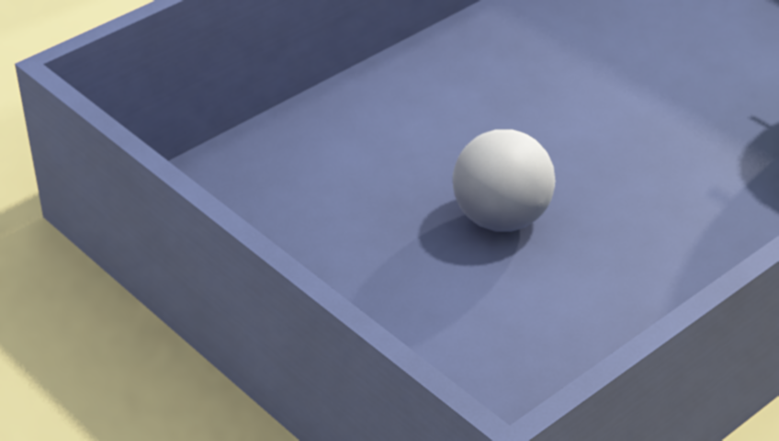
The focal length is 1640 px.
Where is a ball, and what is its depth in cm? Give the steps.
Position in the image: (503, 180)
Opposite edges: (452, 180), (554, 180)
Apparent size = 554 - 452 = 102 px
Physical size ≈ 3.9 cm
Depth = focal length · physical size / apparent size = 1640 · 3.9 / 102 = 62.7 cm
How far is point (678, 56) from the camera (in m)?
0.737
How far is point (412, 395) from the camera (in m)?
0.491
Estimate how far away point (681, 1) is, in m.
0.772
